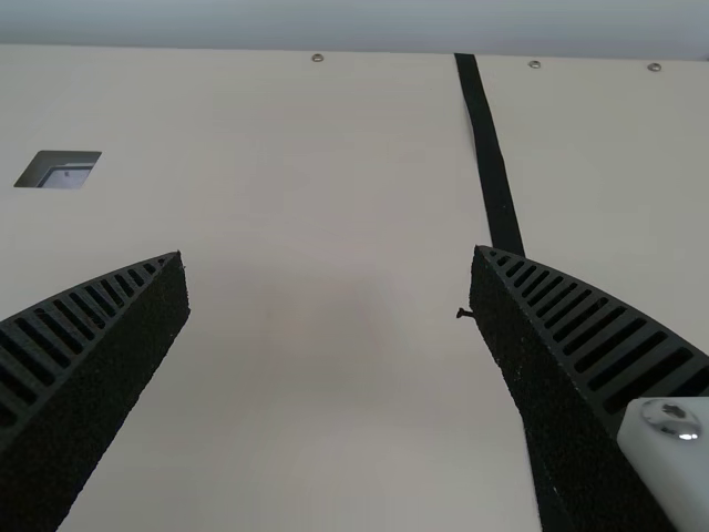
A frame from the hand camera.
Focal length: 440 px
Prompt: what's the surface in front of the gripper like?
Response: it's a plain, pale off-white surface with a few small metal fasteners near its far edge.

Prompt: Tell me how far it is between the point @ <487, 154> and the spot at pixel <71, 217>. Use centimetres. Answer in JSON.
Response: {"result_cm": 37.2}

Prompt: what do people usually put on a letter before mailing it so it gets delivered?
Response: a postage stamp and an address

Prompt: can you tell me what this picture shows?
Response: two dark ribbed gripper fingers reach over a mostly bare, light-coloured surface with a long dark band running along the right side and a small cutout at the upper left.

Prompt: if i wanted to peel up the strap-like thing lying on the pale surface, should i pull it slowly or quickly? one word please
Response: slowly

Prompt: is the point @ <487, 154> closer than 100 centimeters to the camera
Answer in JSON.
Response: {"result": true}

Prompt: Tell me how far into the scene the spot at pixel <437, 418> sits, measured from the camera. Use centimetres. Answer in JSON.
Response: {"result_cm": 26.6}

